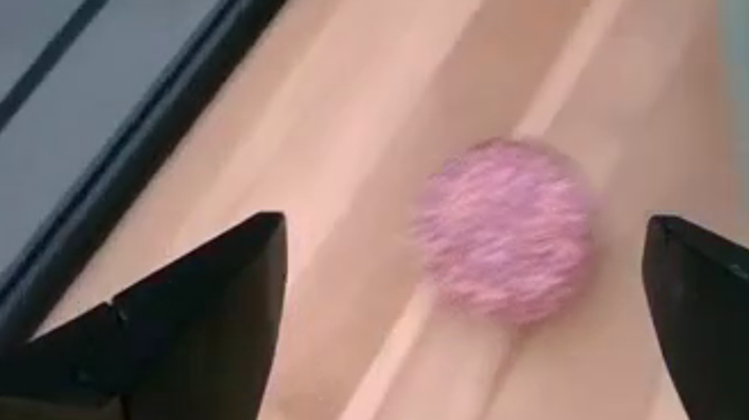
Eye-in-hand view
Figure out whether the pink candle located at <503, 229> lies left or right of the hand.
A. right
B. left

A. right

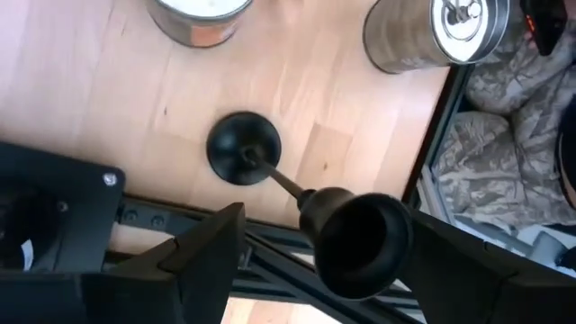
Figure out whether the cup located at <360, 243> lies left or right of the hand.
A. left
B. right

B. right

